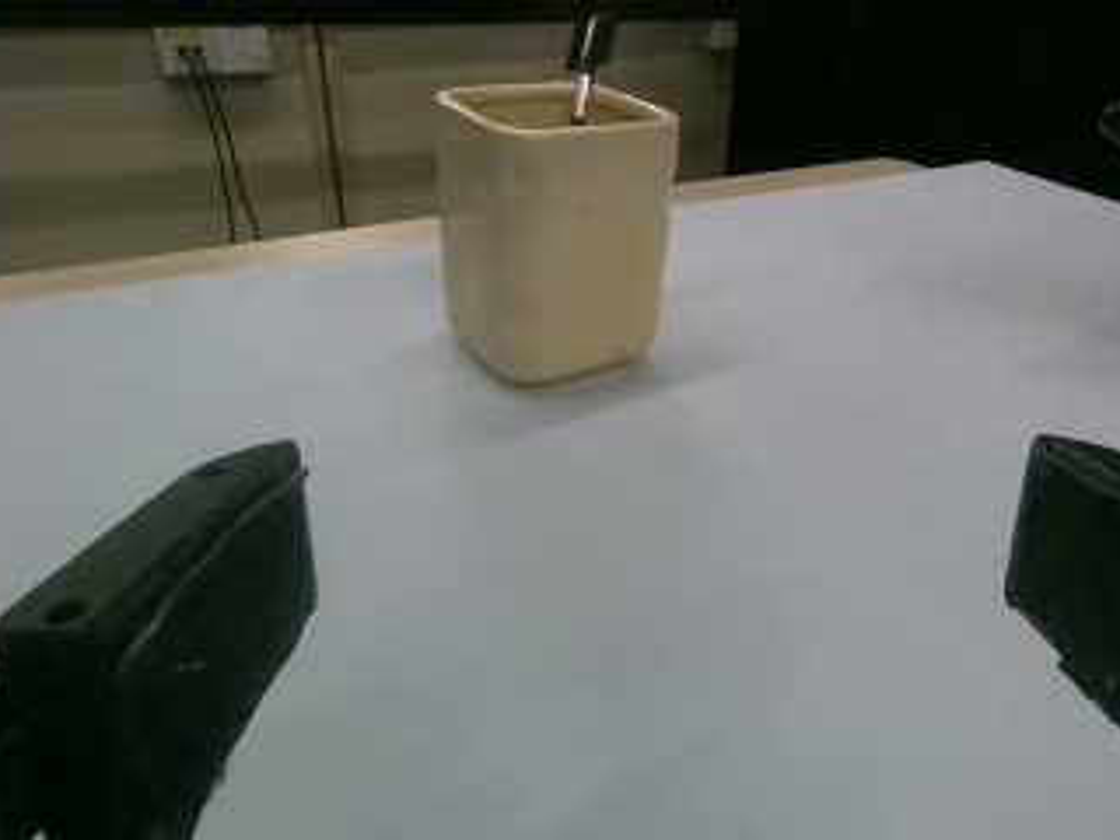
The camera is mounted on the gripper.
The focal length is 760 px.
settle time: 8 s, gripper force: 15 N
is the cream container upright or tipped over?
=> upright
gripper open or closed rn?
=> open
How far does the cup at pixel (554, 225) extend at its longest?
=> Approx. 13.5 cm
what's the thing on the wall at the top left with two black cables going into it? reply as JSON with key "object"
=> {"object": "power outlet"}
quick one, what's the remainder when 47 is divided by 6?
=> The remainder is 5, since 6 times 7 is 42.
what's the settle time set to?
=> 8 s
